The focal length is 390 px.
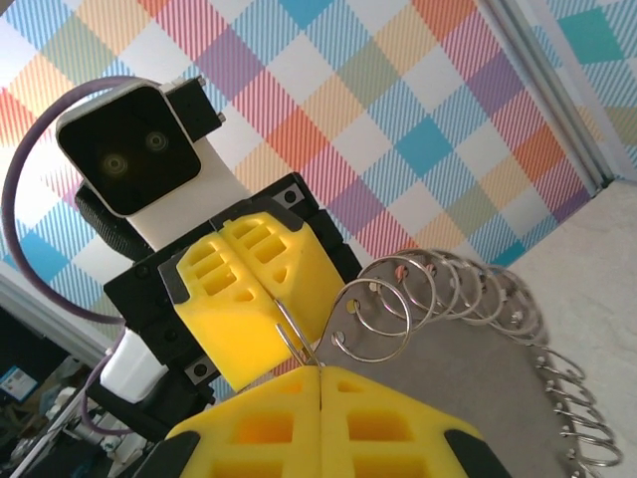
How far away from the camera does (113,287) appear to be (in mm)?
158

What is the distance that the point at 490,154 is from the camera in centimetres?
78.1

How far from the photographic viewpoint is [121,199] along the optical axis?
0.505 feet

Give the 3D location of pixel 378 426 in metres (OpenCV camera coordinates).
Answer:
(0.012, 0.034, 0.072)

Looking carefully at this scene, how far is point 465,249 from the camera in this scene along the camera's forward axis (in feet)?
2.770

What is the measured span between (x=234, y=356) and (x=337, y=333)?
3.1 cm

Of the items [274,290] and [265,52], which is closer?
[274,290]

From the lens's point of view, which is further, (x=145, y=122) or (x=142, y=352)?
(x=142, y=352)

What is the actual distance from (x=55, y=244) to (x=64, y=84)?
29.3 cm

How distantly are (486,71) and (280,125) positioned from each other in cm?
39.9

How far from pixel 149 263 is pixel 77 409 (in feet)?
3.044

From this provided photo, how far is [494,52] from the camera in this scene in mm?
717

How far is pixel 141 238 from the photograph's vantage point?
0.236 metres

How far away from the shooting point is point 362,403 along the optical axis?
7.2cm

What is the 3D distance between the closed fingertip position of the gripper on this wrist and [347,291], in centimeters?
3.4

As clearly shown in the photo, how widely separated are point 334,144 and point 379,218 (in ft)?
0.574

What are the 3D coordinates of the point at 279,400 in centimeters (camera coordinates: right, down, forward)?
(-0.7, 3.0, 7.4)

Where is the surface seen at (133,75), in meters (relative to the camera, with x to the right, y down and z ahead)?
(-0.307, -0.282, 0.663)

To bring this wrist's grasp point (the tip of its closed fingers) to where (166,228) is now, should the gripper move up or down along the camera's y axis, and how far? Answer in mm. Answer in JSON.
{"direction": "up", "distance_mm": 40}

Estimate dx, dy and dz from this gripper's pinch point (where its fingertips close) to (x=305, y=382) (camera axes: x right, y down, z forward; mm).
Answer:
(-3, -5, -11)

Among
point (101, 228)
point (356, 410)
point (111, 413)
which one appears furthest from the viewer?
point (111, 413)

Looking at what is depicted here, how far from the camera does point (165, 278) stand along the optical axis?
136mm

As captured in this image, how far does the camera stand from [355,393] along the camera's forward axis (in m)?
0.076

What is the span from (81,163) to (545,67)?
2.681 ft

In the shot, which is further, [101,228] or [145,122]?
[101,228]

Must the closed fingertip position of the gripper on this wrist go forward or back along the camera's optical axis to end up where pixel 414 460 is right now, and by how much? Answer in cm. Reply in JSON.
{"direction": "back", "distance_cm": 3.5}

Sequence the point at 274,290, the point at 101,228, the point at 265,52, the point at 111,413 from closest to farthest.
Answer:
the point at 274,290 → the point at 101,228 → the point at 111,413 → the point at 265,52
